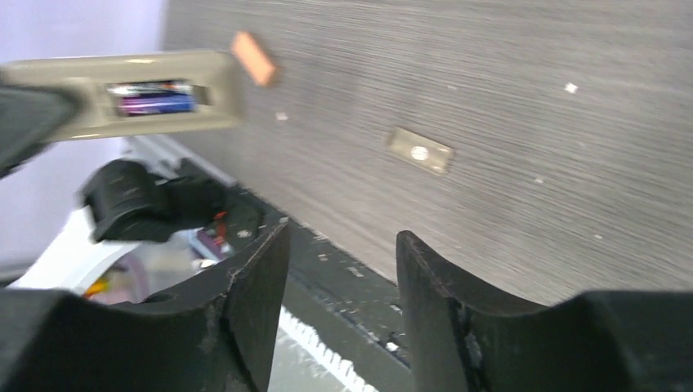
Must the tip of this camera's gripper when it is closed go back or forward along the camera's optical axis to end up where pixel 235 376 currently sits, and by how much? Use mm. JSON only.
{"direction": "back", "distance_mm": 72}

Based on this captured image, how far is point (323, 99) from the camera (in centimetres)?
35.9

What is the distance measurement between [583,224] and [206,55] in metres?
0.264

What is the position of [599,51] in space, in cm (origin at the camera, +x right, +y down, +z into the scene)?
(15.6, -9.1, 21.8)

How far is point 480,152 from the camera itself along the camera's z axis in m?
0.266

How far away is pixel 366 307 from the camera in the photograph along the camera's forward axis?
13.34 inches

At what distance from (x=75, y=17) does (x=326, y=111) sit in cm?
47.1

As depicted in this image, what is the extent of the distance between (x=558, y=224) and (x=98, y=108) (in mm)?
304

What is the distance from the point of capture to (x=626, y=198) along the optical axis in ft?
0.701

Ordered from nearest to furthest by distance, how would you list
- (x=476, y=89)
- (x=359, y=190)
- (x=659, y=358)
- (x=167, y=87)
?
(x=659, y=358), (x=167, y=87), (x=476, y=89), (x=359, y=190)

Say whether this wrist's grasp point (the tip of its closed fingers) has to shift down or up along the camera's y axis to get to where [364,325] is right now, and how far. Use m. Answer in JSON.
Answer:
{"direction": "down", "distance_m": 0.107}

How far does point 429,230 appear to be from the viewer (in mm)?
295

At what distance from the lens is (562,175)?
0.234 meters

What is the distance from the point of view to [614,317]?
1.30 inches

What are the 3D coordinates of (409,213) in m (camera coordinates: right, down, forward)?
(0.052, 0.014, 0.306)

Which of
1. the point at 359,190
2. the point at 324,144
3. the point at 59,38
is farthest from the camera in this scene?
the point at 59,38

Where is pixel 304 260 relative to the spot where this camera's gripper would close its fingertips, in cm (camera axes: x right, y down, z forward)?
(-4.5, 5.2, 23.8)

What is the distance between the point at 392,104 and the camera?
31.0 cm

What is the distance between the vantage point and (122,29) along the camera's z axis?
0.581m

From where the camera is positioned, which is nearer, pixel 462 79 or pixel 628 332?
pixel 628 332

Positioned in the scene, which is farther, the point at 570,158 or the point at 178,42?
the point at 178,42

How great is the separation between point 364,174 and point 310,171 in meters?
0.069

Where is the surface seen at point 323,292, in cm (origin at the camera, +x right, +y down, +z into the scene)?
(-2.7, 10.1, 37.2)

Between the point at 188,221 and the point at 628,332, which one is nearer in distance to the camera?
the point at 628,332

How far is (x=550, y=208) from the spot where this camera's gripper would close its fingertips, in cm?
16.7

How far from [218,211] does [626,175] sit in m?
0.418

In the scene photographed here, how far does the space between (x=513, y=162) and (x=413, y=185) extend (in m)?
0.082
